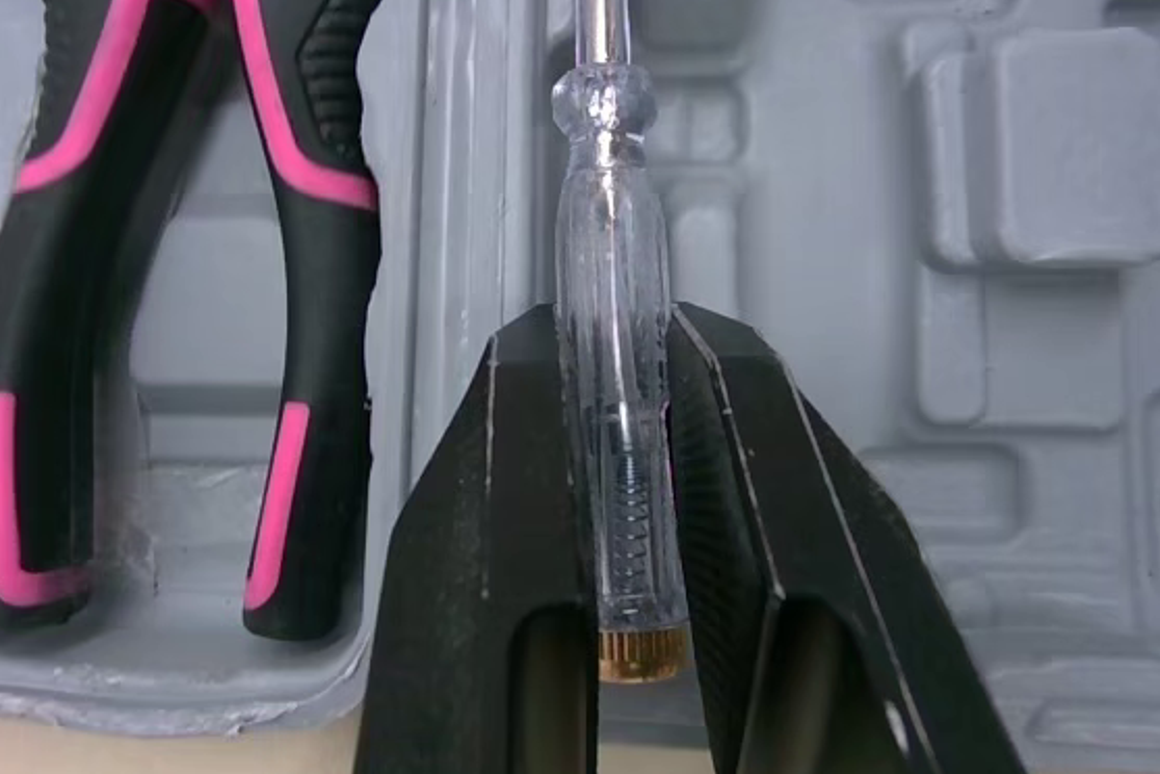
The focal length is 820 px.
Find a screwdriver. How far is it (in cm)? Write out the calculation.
Position in the image: (603, 192)
Endpoints: (558, 241), (666, 235)
Size in pixels = √((666 − 558)² + (241 − 235)²) = 108 px
Real size ≈ 1.3 cm
Distance from the camera = focal length × real size ÷ size in pixels = 820 × 1.3 ÷ 108 = 9.9 cm
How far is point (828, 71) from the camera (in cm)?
12.2
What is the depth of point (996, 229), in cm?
10.3
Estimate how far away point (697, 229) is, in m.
0.120
